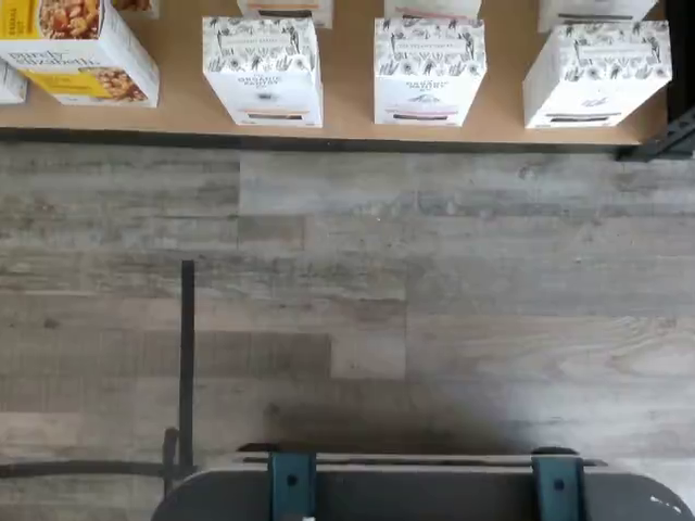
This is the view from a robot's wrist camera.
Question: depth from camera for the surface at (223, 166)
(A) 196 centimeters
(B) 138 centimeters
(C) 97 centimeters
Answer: C

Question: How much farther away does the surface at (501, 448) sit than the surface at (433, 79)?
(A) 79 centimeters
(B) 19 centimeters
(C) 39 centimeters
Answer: B

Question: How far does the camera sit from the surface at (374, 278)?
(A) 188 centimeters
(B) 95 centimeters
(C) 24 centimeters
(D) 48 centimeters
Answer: B

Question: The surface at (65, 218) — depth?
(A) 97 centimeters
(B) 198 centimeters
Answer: A

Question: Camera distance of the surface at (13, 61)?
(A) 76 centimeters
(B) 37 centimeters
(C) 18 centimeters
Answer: A

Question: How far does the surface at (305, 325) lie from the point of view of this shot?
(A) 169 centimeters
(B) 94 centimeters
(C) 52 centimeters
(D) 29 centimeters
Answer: B

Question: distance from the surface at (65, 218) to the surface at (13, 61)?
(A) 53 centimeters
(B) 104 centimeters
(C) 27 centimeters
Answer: C

